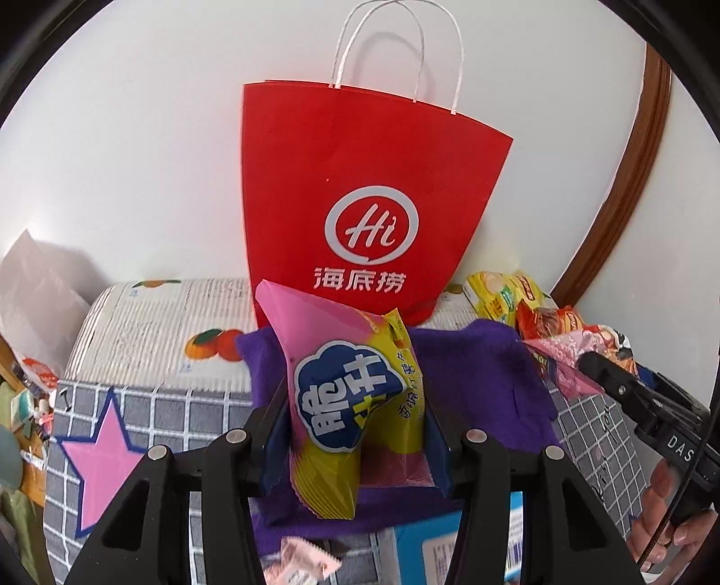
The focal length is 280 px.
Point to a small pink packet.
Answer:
(306, 558)

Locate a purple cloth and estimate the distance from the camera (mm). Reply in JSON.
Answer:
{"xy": [486, 383], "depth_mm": 324}

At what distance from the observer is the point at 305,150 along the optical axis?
0.570 feet

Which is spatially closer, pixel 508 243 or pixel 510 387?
pixel 510 387

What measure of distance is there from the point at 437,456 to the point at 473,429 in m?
0.015

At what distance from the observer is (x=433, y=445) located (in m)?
0.082

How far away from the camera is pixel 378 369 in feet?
0.316

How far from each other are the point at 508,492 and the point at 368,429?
0.189ft

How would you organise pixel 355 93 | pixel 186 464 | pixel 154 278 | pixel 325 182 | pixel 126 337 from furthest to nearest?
1. pixel 154 278
2. pixel 126 337
3. pixel 325 182
4. pixel 355 93
5. pixel 186 464

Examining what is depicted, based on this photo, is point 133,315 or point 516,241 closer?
point 133,315

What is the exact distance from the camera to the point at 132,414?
0.682ft

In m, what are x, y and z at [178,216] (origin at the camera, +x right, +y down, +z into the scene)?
(-0.231, -0.125, 0.293)

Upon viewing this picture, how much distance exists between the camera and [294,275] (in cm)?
26.8

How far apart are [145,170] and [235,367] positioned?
0.272 m

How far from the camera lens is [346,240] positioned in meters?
0.243

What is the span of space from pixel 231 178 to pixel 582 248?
2.364 ft

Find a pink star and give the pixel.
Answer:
(104, 455)

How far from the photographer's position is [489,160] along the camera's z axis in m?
0.197

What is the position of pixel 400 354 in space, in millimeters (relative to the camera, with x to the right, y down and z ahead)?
(18, 16, 106)

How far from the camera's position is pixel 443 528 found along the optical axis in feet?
0.514
